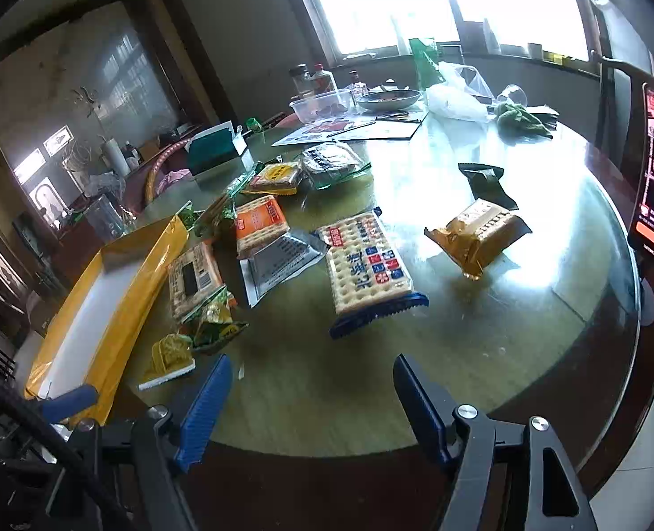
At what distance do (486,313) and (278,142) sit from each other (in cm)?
54.5

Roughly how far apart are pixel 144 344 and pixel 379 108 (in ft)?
2.18

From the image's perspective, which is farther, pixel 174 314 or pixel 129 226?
pixel 129 226

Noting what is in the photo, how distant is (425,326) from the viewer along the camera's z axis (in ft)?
0.66

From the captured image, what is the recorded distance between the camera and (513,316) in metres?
0.18

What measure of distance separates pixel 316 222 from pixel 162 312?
0.22 meters

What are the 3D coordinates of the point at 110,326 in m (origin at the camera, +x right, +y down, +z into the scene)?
(-0.212, 0.057, 0.203)

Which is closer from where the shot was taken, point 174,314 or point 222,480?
point 222,480

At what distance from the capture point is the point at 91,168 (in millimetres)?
1015

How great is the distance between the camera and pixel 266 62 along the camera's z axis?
4.694 ft

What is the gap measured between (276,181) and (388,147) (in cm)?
19.8

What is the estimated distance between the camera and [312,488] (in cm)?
13.5

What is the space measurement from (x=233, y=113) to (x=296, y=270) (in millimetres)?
1946

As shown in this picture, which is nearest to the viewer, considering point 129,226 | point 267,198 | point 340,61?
point 267,198

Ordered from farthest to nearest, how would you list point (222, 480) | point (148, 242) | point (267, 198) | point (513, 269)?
point (148, 242) > point (267, 198) > point (513, 269) > point (222, 480)

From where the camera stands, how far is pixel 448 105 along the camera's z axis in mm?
418

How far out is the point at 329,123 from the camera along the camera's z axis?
597mm

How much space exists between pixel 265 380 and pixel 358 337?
0.08 m

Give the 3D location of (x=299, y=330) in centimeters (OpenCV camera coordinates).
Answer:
(-2.3, 5.6, 23.2)

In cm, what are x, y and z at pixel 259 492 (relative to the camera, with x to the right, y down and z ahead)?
(-4.5, 15.7, 13.8)

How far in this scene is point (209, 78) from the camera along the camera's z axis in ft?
4.81

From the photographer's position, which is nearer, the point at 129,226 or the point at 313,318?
the point at 313,318

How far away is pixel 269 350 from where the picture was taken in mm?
225
